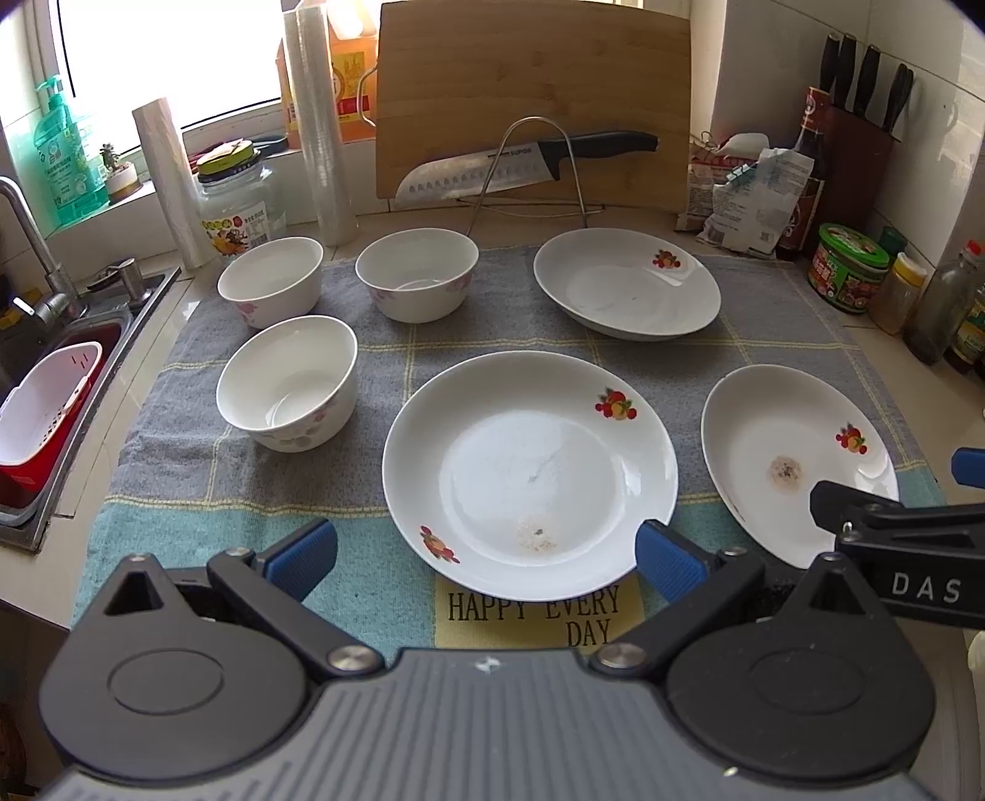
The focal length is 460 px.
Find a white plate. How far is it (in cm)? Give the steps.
Location: (524, 493)
Opposite edges: (382, 476), (677, 476)
Span in pixels = 677 − 382 = 295 px
Real span ≈ 18.0 cm
Depth = focal length × real span ÷ span in pixels = 460 × 18.0 ÷ 295 = 28.1 cm
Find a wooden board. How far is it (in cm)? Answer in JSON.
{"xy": [470, 68], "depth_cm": 39.3}
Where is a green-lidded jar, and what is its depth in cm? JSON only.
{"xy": [849, 265], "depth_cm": 39.3}
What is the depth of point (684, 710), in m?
0.045
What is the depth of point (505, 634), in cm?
23.4
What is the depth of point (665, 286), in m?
0.433
